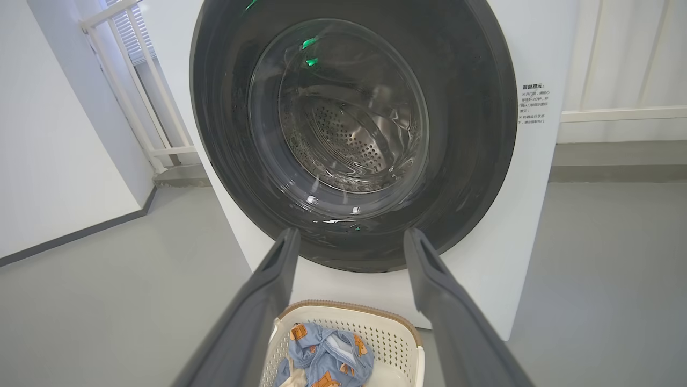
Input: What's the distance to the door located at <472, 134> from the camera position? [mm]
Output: 288 millimetres
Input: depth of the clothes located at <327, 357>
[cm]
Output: 44.2 centimetres
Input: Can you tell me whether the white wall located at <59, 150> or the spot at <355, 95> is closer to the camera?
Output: the spot at <355, 95>
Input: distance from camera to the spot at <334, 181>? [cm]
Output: 46.6 centimetres
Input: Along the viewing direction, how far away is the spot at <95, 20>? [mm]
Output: 1197 millimetres
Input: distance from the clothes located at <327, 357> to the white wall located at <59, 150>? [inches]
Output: 58.9 inches
